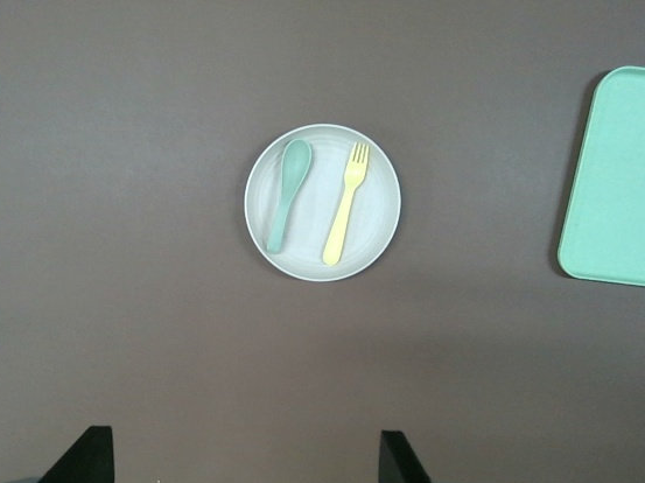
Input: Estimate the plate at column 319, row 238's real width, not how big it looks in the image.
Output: 203 millimetres.
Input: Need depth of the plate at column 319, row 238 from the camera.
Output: 604 millimetres.
